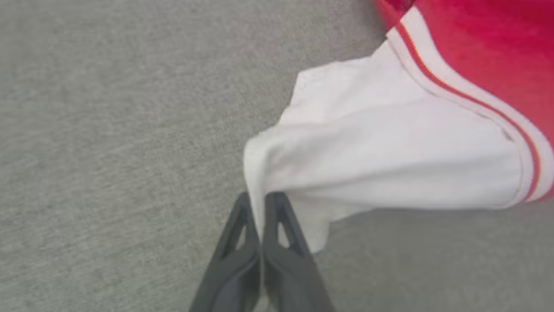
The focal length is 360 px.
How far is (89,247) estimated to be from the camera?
14.1 centimetres

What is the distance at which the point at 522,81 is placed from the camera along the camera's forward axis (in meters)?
0.162

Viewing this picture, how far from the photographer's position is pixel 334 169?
0.420 feet

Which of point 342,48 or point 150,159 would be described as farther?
point 342,48

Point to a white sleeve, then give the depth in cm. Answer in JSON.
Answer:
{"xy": [392, 155], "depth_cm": 13.2}

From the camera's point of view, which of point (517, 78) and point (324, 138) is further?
point (517, 78)

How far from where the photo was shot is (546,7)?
161 mm

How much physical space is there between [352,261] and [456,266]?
1.85 inches

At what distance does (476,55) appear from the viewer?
6.57 inches

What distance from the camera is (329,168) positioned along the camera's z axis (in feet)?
0.419

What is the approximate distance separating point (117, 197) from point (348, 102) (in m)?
0.104

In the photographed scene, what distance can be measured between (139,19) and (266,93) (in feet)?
0.254

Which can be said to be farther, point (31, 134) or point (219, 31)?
point (219, 31)

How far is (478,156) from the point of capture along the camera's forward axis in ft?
0.448

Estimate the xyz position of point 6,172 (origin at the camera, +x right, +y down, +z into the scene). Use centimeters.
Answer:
(-11.5, 0.7, 15.0)

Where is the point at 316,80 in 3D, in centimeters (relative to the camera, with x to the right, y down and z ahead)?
(1.7, -3.4, 16.2)

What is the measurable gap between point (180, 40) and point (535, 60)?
0.557 feet

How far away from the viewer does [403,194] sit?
13.5cm
